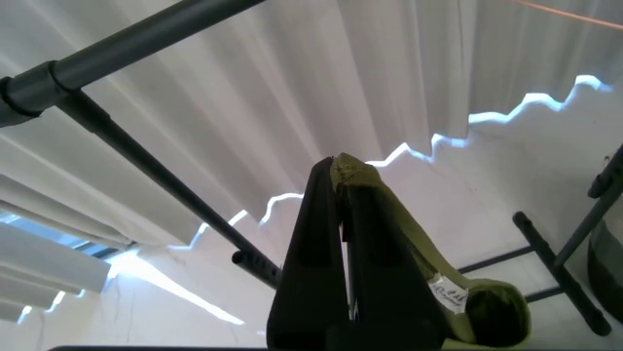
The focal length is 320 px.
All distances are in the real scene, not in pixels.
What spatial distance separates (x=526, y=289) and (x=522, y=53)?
32.63 inches

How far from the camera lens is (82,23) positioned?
79.5 cm

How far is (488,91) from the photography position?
4.163ft

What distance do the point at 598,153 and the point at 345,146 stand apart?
37.31 inches

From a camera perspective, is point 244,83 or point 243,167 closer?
point 244,83

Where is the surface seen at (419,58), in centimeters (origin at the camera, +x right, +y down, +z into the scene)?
(36.6, -39.9, 105.9)

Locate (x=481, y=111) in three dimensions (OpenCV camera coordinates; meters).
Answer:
(0.744, -0.286, 1.367)

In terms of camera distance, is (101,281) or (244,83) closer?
(244,83)

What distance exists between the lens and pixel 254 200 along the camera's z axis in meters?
1.464

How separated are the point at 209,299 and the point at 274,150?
70.7 cm

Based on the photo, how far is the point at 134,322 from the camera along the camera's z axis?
1.426 metres

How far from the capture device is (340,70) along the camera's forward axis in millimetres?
1052

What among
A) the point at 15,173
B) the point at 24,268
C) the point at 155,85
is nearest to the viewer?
the point at 155,85

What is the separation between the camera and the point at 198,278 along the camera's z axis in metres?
1.446

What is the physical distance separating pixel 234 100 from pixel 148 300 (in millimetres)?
1053

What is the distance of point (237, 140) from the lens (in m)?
1.210

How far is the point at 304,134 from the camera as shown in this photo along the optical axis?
1215mm

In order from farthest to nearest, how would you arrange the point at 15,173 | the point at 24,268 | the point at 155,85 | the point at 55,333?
the point at 55,333 > the point at 24,268 > the point at 15,173 > the point at 155,85

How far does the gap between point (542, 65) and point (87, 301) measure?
233.1cm

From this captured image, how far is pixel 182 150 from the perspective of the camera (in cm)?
115.5

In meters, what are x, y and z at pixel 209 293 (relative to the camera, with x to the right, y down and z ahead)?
(-0.441, 0.512, 1.384)

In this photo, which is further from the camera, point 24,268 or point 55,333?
point 55,333

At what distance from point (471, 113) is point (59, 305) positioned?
7.290ft
